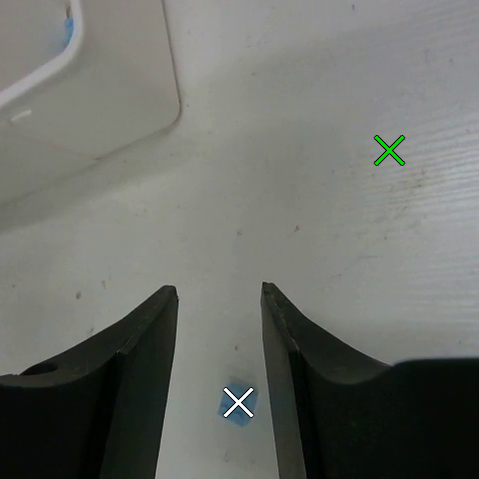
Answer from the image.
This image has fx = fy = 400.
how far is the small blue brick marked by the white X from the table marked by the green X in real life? Approximately 14.7 cm.
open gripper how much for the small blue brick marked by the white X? Approximately 1.8 cm.
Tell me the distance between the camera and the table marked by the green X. Approximately 18.8 cm.
